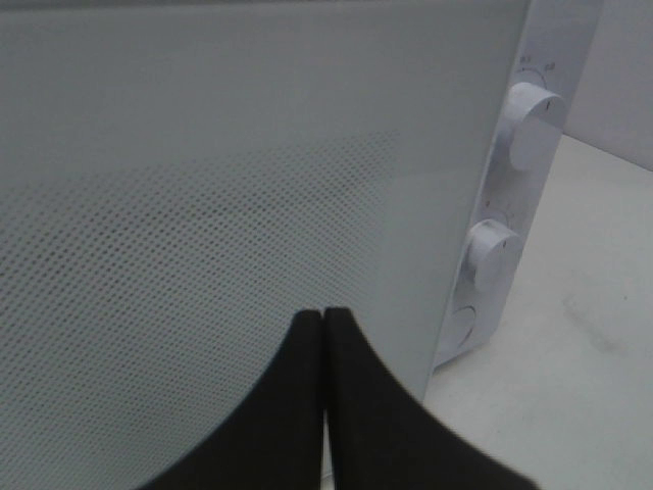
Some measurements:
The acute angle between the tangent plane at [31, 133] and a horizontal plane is 83°.
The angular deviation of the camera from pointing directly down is 53°.
